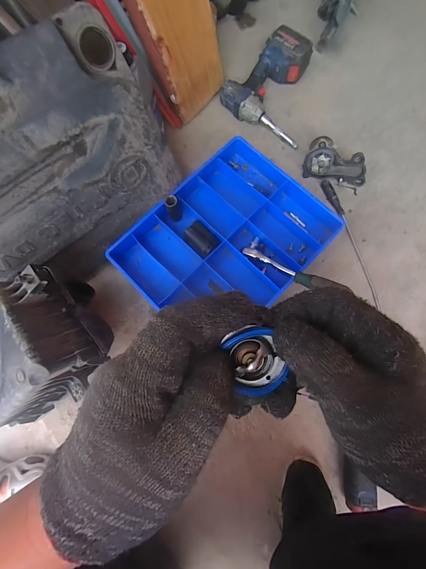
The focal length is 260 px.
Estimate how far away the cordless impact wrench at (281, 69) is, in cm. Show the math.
Opposite edges: (296, 31), (249, 124)
Physical size parallel to the image plane ≈ 28.3 cm
Size in the image = sqrt((296 - 249)^2 + (124 - 31)^2) = 104 px
Depth = focal length * physical size / size in the image = 260 * 28.3 / 104 = 70.8 cm
